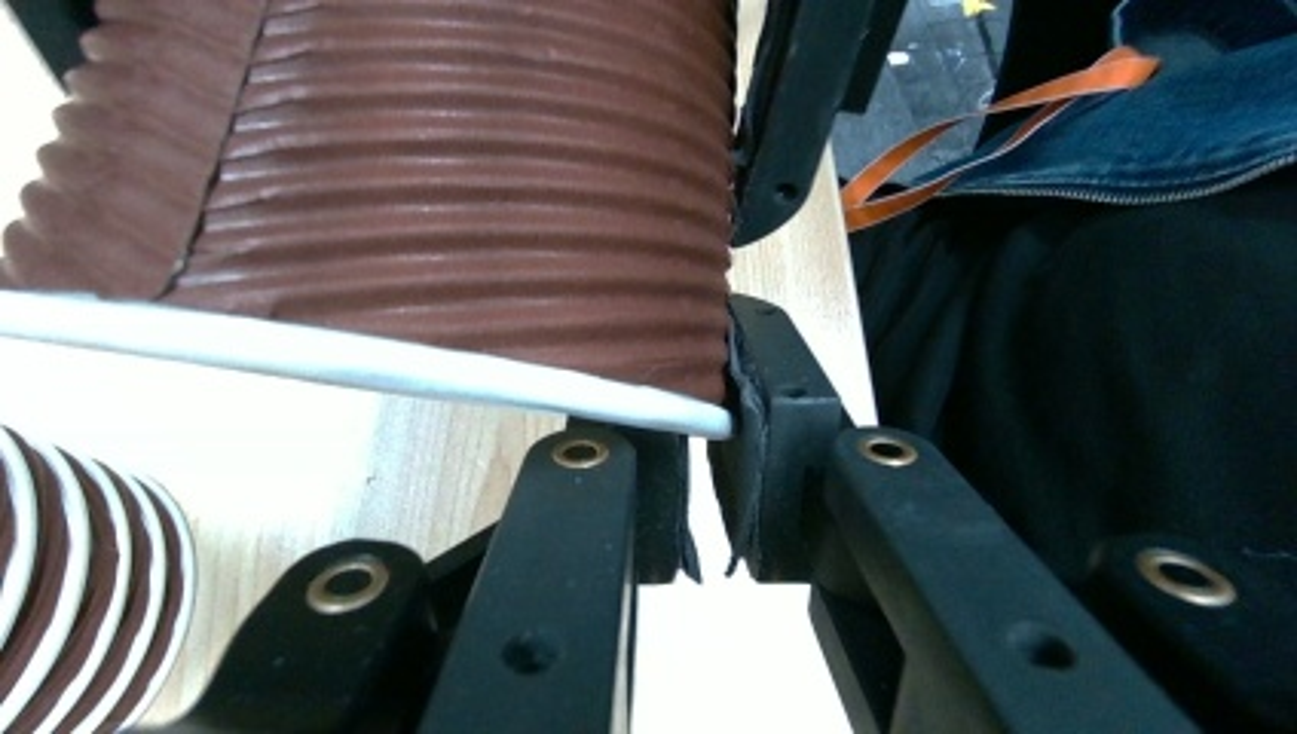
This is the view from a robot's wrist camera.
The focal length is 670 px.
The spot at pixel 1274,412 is 2.6 cm above the tabletop.
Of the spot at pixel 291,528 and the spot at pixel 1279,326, the spot at pixel 291,528 is lower.
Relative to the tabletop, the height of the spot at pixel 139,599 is 2.1 cm.
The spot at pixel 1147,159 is 1.9 cm above the tabletop.
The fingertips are 9.8 cm off the tabletop.
